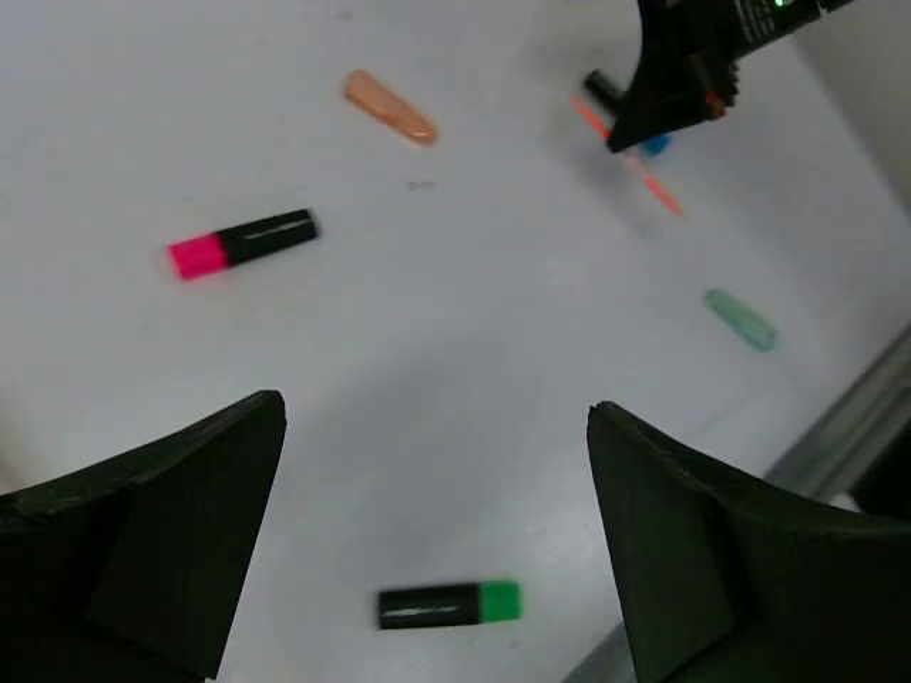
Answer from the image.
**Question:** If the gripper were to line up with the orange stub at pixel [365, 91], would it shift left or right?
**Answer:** left

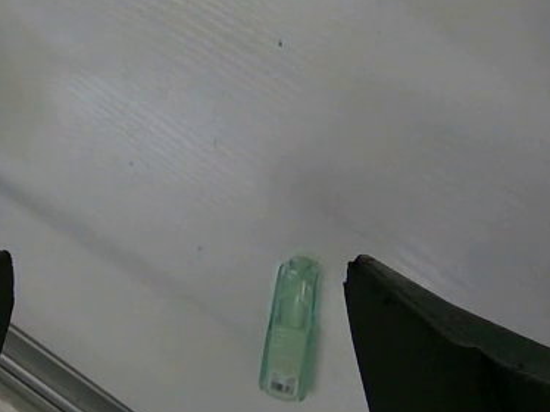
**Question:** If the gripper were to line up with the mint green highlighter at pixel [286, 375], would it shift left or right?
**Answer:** right

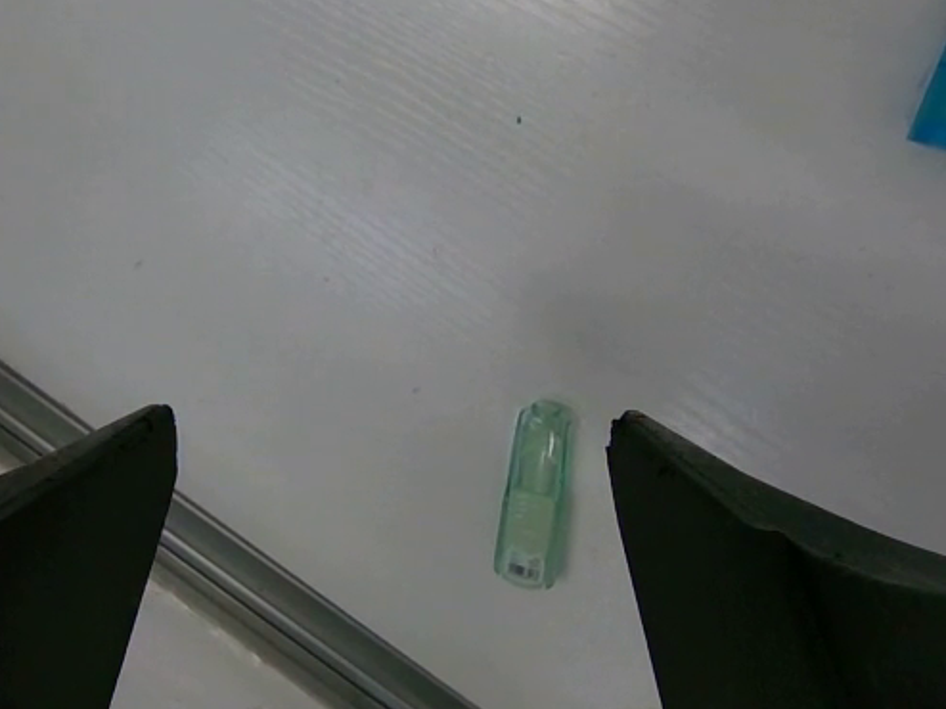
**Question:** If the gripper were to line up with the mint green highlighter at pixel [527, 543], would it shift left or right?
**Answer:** right

